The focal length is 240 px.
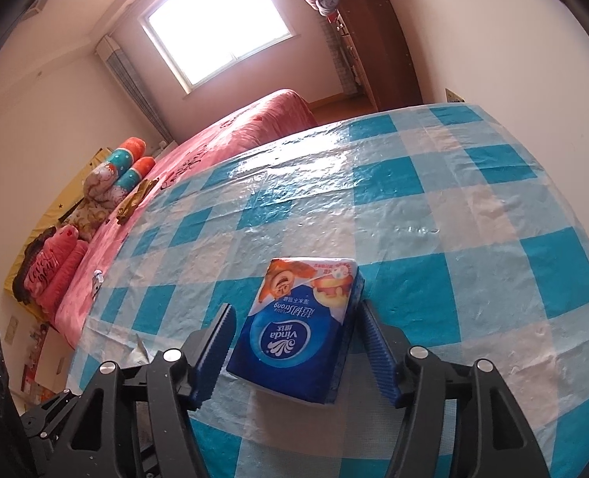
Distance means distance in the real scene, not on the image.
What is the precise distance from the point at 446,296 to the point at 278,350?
0.090 m

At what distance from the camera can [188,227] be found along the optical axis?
0.279 metres

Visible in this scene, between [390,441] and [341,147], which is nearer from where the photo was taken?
[390,441]

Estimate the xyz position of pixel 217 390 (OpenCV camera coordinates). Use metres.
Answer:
(-0.049, 0.094, 0.123)

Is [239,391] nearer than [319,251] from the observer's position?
Yes

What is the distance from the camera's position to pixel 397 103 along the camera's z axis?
1220 mm

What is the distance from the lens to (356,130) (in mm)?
266

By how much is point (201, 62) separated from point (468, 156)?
3.046 metres

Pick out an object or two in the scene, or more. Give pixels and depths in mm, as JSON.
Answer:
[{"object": "blue tissue pack", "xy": [301, 328], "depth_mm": 101}]

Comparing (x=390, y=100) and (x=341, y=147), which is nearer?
(x=341, y=147)

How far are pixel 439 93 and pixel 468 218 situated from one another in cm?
114.6

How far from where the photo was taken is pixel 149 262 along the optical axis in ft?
0.888

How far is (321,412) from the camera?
0.095 meters

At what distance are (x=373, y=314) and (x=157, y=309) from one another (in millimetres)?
201

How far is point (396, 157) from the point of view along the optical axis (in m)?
0.199

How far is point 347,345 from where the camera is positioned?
105 millimetres

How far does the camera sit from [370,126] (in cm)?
25.9

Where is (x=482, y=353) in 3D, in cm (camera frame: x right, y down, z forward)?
(9.0, 5.4, 7.8)
